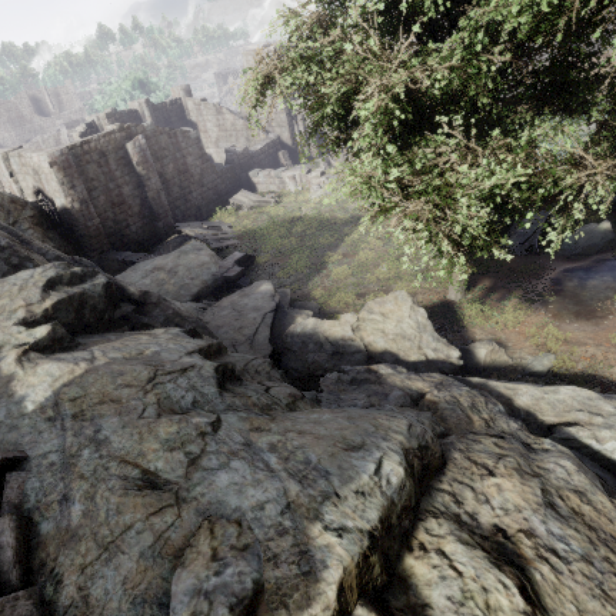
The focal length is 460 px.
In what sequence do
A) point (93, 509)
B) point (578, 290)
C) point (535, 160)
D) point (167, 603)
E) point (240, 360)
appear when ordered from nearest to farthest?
1. point (167, 603)
2. point (93, 509)
3. point (240, 360)
4. point (535, 160)
5. point (578, 290)

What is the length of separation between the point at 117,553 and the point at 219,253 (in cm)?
2351

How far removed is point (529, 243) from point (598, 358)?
690 centimetres

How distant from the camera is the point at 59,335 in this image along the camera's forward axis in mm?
8191

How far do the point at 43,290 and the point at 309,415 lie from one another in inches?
270

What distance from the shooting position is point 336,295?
1856 centimetres

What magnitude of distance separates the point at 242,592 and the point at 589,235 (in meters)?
18.5

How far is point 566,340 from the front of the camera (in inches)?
523

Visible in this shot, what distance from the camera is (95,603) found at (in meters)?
3.83

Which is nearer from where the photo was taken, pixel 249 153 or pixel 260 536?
pixel 260 536

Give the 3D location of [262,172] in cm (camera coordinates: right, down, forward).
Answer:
(-358, -1060, 3590)

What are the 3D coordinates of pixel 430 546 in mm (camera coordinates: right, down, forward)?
(1221, 2375, 4509)

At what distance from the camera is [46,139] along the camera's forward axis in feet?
162

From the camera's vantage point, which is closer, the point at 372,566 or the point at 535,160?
the point at 372,566

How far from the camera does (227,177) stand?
35.6 meters

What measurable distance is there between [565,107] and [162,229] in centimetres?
2547

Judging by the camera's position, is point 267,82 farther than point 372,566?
Yes

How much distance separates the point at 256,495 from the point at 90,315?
739 centimetres

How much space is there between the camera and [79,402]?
6115 mm

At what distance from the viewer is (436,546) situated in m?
4.50

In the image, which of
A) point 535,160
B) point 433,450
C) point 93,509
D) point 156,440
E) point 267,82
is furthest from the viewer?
point 267,82

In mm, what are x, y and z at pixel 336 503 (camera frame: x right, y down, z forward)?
(263, 1813, 4207)

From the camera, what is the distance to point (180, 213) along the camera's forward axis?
106 feet
